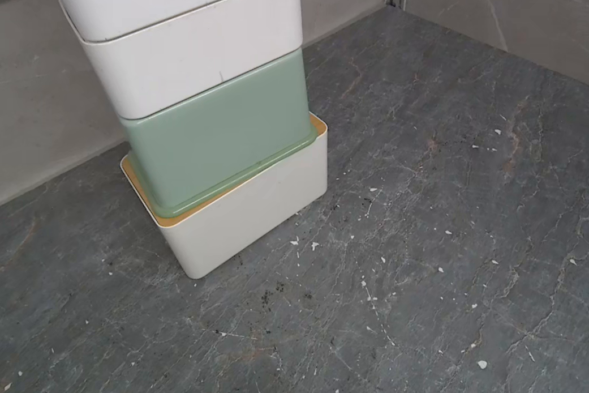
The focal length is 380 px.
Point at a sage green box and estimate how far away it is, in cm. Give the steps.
Location: (235, 128)
Endpoints: (136, 172), (307, 105)
Size in the image = √((307 − 136)² + (172 − 105)²) = 184 px
Actual size ≈ 17.6 cm
Depth = focal length × actual size / size in the image = 380 × 17.6 / 184 = 36.3 cm
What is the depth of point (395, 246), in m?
0.437
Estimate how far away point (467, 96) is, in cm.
59.3
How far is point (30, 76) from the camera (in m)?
0.525
